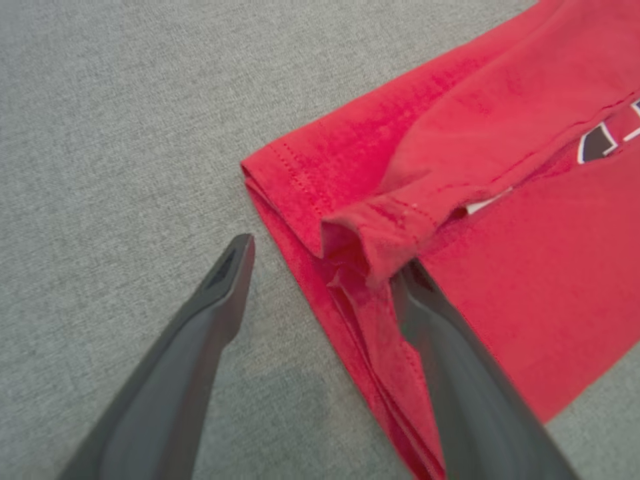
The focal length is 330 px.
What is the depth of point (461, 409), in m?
0.061
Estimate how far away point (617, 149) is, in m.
0.147
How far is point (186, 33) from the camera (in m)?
0.156
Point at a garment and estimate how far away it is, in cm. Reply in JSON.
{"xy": [549, 267], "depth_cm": 12.7}
